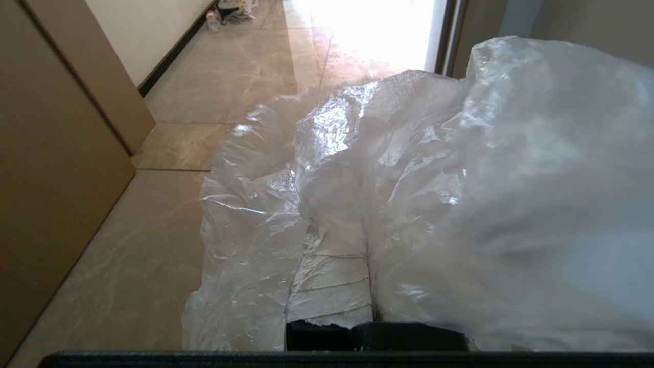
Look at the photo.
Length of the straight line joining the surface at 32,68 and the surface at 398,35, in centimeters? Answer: 143.4
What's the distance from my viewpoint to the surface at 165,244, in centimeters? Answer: 91.6
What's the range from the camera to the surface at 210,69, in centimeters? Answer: 154.7
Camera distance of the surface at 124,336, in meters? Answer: 0.755
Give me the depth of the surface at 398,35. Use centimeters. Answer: 163.5
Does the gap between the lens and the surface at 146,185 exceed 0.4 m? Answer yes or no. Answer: Yes.
